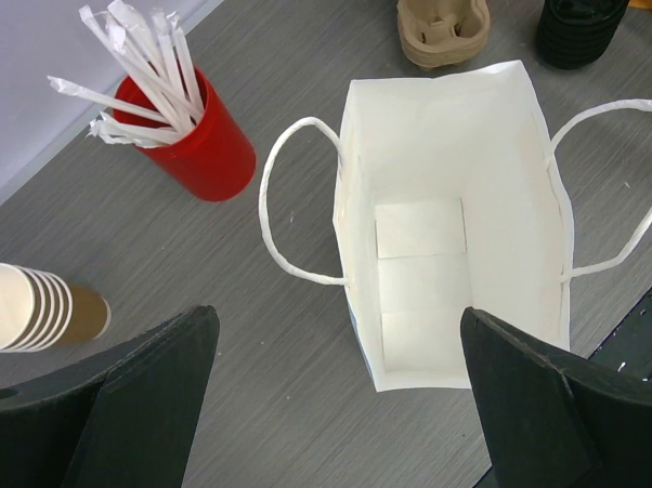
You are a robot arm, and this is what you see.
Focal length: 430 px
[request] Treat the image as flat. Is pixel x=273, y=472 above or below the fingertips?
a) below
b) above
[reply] a)
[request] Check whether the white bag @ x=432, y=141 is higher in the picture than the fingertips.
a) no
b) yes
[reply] b)
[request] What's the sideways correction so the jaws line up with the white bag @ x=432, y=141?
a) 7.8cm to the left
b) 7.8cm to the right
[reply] b)
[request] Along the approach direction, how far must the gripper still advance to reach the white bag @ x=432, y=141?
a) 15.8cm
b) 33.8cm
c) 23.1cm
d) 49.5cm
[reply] c)
